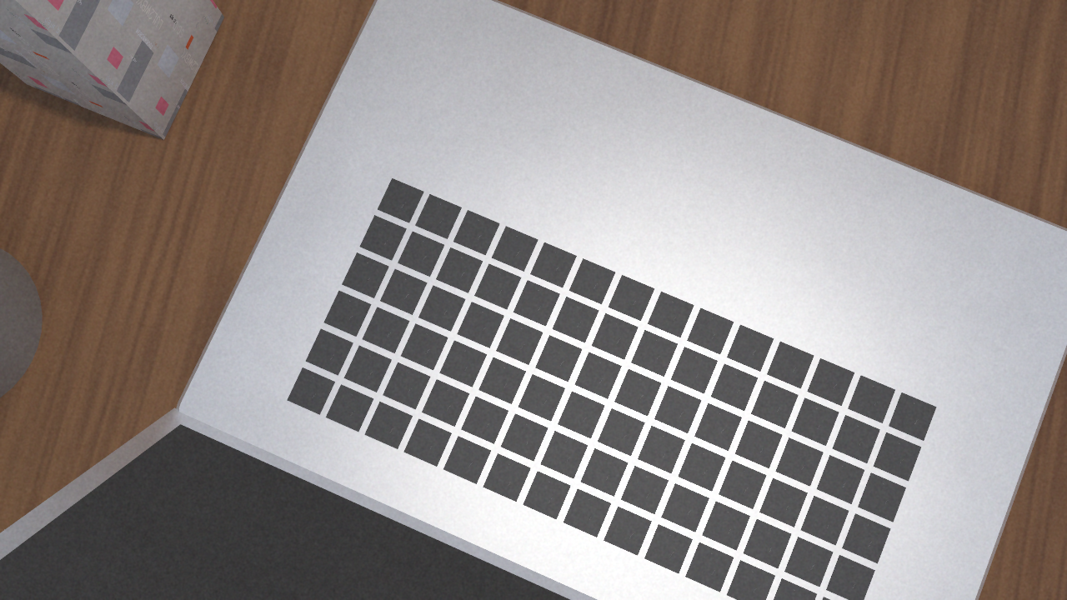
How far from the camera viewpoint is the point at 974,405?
1.652ft

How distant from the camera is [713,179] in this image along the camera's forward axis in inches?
20.64

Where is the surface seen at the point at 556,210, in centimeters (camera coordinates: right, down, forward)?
(1.0, -4.1, 52.3)

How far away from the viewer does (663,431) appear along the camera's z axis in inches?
19.81

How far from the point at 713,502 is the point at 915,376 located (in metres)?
0.106

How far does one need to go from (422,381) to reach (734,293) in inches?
5.70

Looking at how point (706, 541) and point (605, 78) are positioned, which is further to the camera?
point (605, 78)

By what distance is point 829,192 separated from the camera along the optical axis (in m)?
0.522

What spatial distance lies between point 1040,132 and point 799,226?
0.414 ft

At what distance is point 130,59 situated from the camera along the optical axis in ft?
1.593

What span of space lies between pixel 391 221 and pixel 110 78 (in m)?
0.133

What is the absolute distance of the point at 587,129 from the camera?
0.530 m

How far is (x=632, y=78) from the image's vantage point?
53.4 centimetres

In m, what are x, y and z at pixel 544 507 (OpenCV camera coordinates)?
(0.005, 0.090, 0.498)

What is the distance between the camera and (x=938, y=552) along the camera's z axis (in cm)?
49.3

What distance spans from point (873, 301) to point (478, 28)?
220mm

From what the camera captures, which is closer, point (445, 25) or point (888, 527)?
point (888, 527)

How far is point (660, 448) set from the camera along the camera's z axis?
502 mm

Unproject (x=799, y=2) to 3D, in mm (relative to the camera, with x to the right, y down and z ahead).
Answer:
(128, -143, 552)

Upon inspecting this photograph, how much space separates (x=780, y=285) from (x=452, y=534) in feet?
0.598
